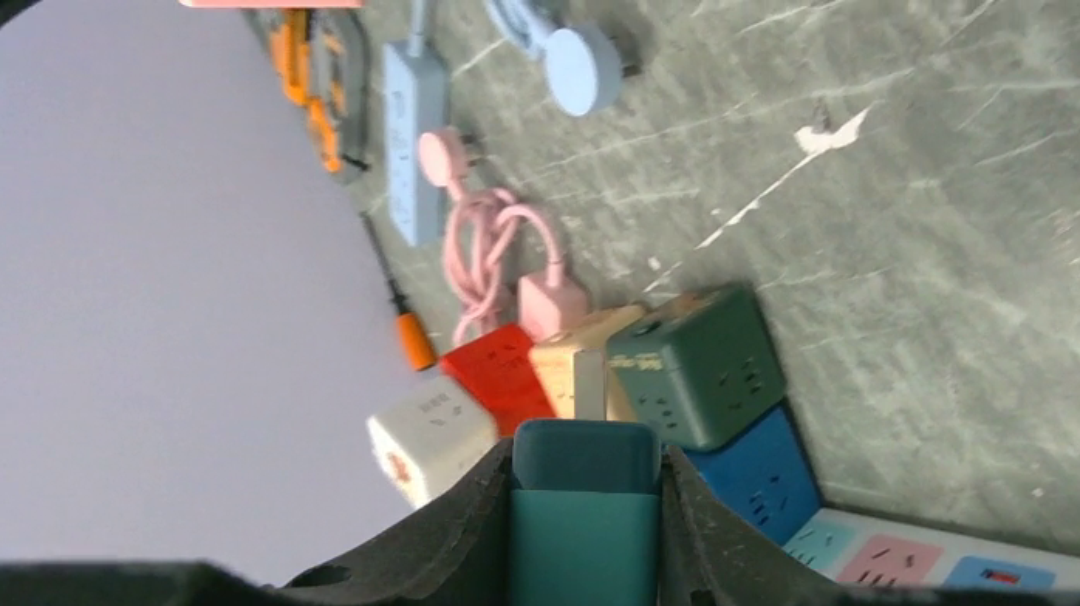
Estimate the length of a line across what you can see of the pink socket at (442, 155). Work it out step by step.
Real span ≈ 3.4 cm
Edge pixels: (435, 131), (450, 183)
Apparent span = √((450 - 435)² + (183 - 131)²) = 54 px
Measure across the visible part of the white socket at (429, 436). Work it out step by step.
Real span ≈ 7.2 cm
Edge pixels: (385, 474), (472, 400)
Apparent span = √((472 - 385)² + (474 - 400)²) = 114 px
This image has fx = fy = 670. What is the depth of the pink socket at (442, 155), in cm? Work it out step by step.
Depth = focal length × real span / apparent span = 670 × 3.4 / 54 = 42.2 cm
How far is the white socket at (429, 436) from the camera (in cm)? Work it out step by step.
Depth = focal length × real span / apparent span = 670 × 7.2 / 114 = 42.3 cm
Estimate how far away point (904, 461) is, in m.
0.284
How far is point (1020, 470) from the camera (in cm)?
24.2
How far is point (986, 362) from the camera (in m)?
0.236
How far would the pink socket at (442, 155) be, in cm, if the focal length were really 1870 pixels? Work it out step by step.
Depth = focal length × real span / apparent span = 1870 × 3.4 / 54 = 117.7 cm
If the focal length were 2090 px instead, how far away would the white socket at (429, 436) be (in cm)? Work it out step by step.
Depth = focal length × real span / apparent span = 2090 × 7.2 / 114 = 132.0 cm
